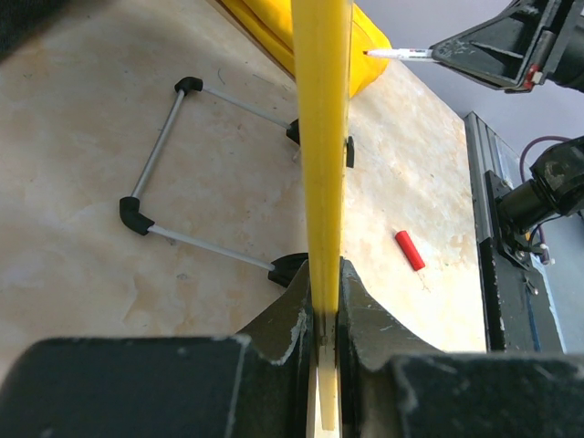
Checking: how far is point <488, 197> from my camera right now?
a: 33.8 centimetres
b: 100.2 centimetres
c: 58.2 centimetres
c
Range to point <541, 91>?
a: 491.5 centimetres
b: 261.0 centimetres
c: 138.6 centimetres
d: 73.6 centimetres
d
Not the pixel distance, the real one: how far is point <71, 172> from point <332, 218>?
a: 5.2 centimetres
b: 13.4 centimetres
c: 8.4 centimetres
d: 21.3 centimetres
d
